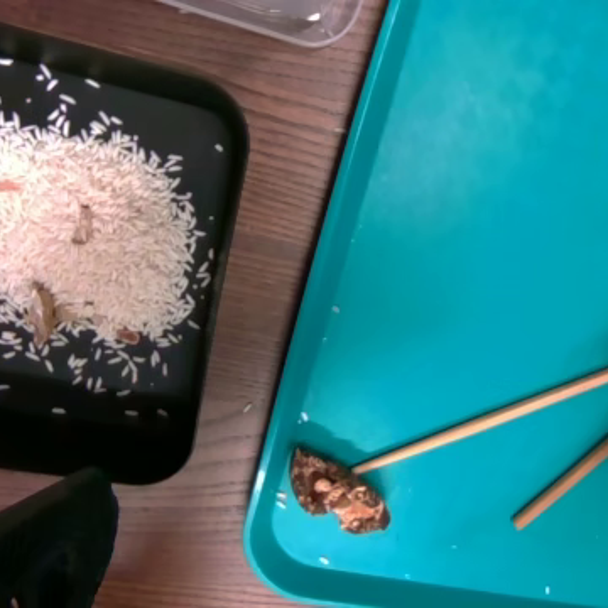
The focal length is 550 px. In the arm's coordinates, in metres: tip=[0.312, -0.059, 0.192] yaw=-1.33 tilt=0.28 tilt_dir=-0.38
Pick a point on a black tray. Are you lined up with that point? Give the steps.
Black tray: pixel (125, 436)
Going straight down, the gripper lands at: (317, 286)
Offset right in the image ≈ -0.100 m
Offset up in the image ≈ -0.079 m
Image right, in the arm's axes = (cos(yaw), sin(yaw)) = (cos(-1.33), sin(-1.33)) = (0.238, -0.971)
Image up, in the arm's axes = (-sin(yaw), cos(yaw)) = (0.971, 0.238)
Move = offset right × image right + offset up × image up = -0.100 × (0.238, -0.971) + (-0.079) × (0.971, 0.238) = (-0.101, 0.078) m
Goal = tip + move = (0.312, -0.059) + (-0.101, 0.078) = (0.211, 0.019) m
Distance to move = √((-0.101)² + 0.078²) = 0.128 m
Lined up (within 0.02 m)? 0.128 ≥ 0.02, so no
